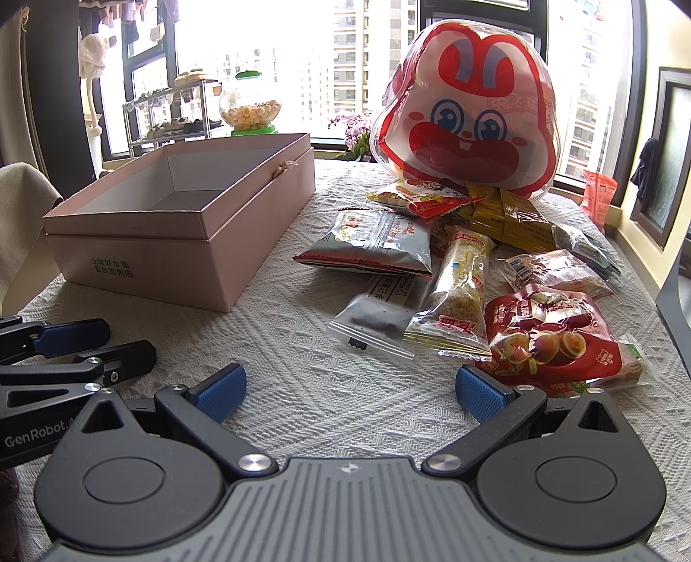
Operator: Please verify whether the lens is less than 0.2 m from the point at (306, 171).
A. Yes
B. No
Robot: B
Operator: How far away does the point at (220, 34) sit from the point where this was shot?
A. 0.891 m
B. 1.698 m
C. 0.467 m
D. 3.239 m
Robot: B
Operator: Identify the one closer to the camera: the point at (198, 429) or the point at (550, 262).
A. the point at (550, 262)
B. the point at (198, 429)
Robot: B
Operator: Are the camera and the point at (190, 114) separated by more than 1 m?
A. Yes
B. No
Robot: A
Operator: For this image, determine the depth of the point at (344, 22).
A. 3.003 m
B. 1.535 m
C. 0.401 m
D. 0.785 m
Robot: B
